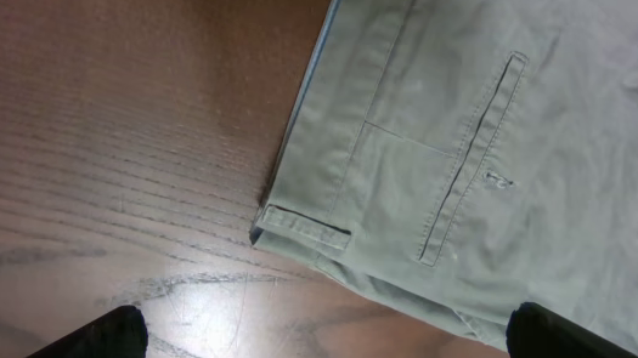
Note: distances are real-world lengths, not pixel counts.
The distance separating pixel (x=48, y=109) and pixel (x=141, y=154) is roughly 4.8 centimeters.
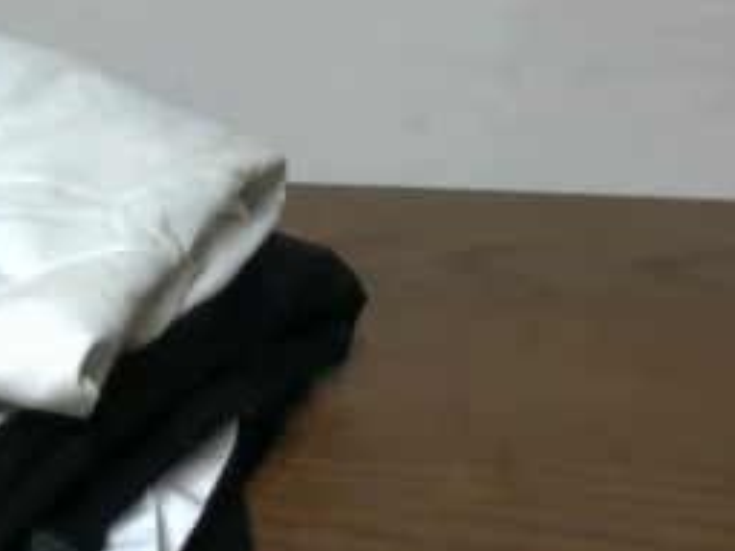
The distance separating pixel (x=200, y=160) and pixel (x=442, y=509) is roughly 15.6 centimeters.
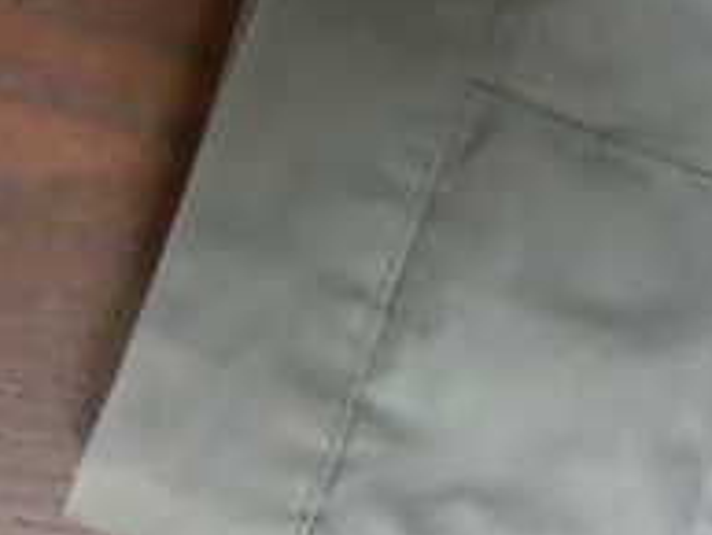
The distance separating pixel (x=474, y=289) and pixel (x=282, y=101) is roughly 4.6 centimeters.
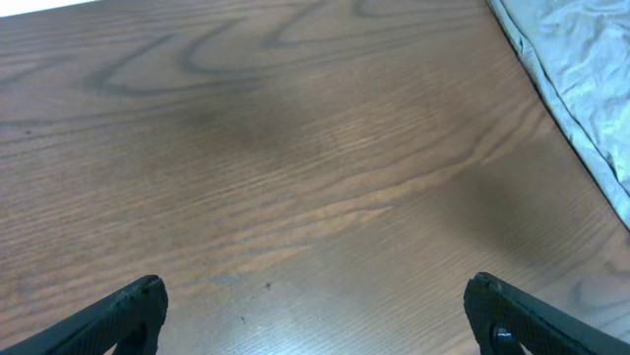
The distance separating pixel (x=8, y=187) and pixel (x=84, y=254) is roughly 9.4 centimeters.
